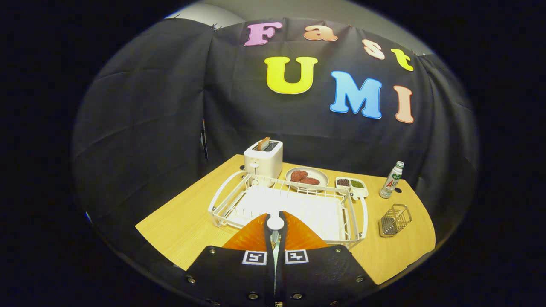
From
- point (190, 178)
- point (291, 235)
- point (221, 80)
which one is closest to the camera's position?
point (291, 235)

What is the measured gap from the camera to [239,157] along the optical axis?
0.848m

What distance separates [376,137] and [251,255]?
96.6cm

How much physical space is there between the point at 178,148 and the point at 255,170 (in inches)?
23.46

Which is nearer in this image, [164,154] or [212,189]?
[212,189]

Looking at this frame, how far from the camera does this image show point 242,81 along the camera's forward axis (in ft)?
2.400

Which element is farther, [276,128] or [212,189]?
[276,128]

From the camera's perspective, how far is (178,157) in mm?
737

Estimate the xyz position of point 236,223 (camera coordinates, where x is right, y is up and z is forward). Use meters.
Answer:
(-0.098, -0.183, 0.301)

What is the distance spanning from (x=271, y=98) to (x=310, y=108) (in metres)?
0.243

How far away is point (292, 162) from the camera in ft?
2.886

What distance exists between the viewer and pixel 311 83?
68.7 centimetres

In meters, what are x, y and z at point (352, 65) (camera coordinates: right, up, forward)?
(0.476, 0.678, 0.578)

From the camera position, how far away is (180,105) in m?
0.641

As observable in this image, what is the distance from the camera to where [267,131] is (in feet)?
2.740

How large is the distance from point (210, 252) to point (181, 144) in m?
0.903

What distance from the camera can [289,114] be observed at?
30.62 inches

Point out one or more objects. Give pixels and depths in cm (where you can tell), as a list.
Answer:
- white dish rack (222, 200)
- toaster (263, 160): 49.4 cm
- plate (317, 177): 66.3 cm
- wooden table (183, 230): 29.2 cm
- small tray (350, 184): 59.7 cm
- bottle (392, 180): 44.4 cm
